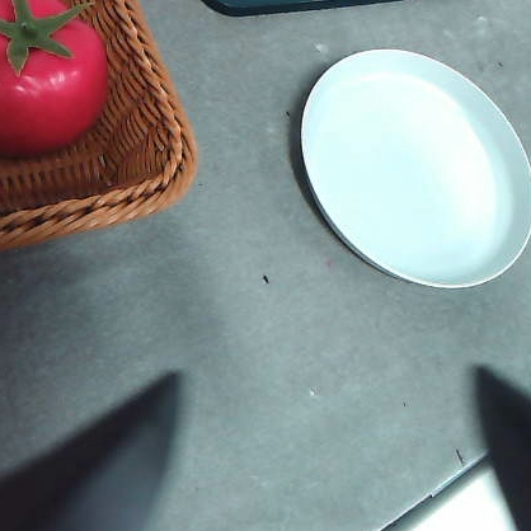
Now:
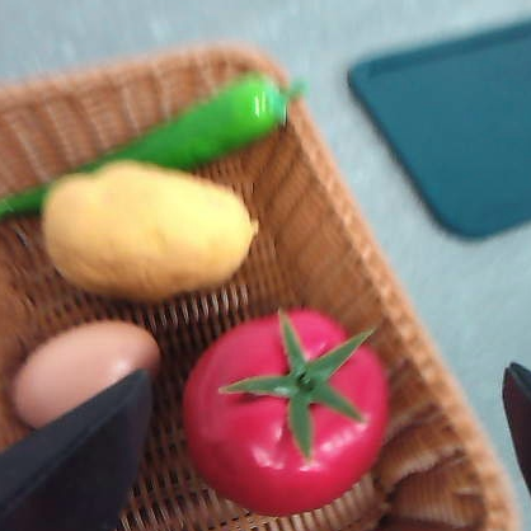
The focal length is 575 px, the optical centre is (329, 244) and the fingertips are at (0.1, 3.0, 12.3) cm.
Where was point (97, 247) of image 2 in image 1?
out of view
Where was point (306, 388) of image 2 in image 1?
[28, 35]
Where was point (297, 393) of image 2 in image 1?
[20, 36]
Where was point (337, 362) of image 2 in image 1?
[59, 23]
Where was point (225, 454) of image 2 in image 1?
out of view
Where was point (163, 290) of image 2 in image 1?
out of view
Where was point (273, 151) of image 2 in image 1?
out of view
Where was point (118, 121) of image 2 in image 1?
out of view
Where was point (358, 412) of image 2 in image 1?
[70, 53]
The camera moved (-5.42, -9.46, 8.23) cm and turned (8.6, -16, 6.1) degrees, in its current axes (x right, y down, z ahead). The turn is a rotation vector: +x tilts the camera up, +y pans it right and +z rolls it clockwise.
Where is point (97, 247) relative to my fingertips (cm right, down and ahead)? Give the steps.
In image 1: out of view, so can't triangulate
Depth by eye ≈ 25.3 cm
Right of the camera = (x - centre x) · depth / focal length = (97 - 329) · 25.3 / 575 = -10.2 cm
Down from the camera = (y - centre y) · depth / focal length = (247 - 244) · 25.3 / 575 = 0.1 cm
Offset = (right, down, depth) - fingertips = (-10.2, 0.1, 25.3) - (0.1, 3.0, 12.3) = (-10.3, -2.9, 13.0) cm
Would closing now pinch that exact spot? no
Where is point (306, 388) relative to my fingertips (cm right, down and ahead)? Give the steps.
In image 1: (28, 35)
Lens distortion: small
Without the rotation = (28, 35) rotated by (-8.6, 16, -6.1) degrees = (204, 164)
Parallax in y = 164 - 388 = -224 px
Pixels from centre = 164 - 244 = -80 px
Depth = (focal length · move down - pixels from centre · move ahead) / parallax = (575 · (-9.46) - (-80) · 8.23) / (-224) = (-5439.5 - (-658.4)) / (-224) = -4781.1 / (-224) = 21.3 cm
Right of the camera = (x - centre x) · depth / focal length = (306 - 329) · 21.3 / 575 = -0.9 cm
Down from the camera = (y - centre y) · depth / focal length = (388 - 244) · 21.3 / 575 = 5.3 cm
Offset = (right, down, depth) - fingertips = (-0.9, 5.3, 21.3) - (0.1, 3.0, 12.3) = (-1.0, 2.3, 9.0) cm
Would closing now pinch that exact spot? no
